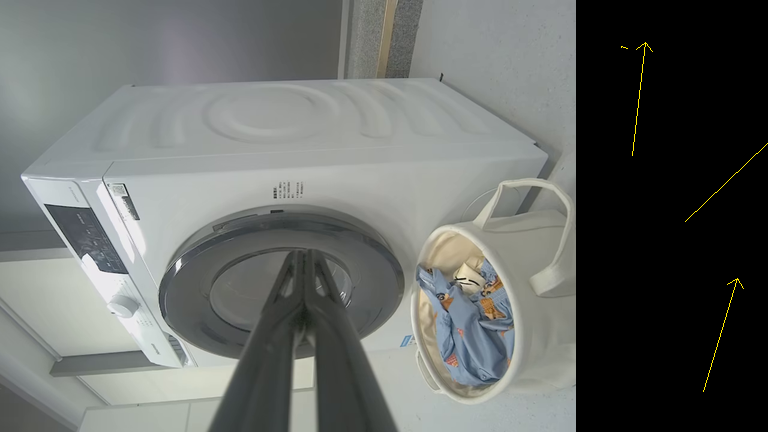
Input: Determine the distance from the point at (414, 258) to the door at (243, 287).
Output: 36 centimeters
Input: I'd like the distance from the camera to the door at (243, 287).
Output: 63 centimeters
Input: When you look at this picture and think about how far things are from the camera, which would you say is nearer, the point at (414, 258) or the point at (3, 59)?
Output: the point at (414, 258)
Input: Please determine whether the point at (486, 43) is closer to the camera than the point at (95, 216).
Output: no
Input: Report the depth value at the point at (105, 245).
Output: 51 centimeters
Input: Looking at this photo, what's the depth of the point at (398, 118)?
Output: 57 centimeters
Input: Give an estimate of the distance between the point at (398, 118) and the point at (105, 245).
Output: 58 centimeters
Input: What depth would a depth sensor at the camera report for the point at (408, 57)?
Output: 92 centimeters
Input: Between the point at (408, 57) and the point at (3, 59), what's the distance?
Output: 144 centimeters
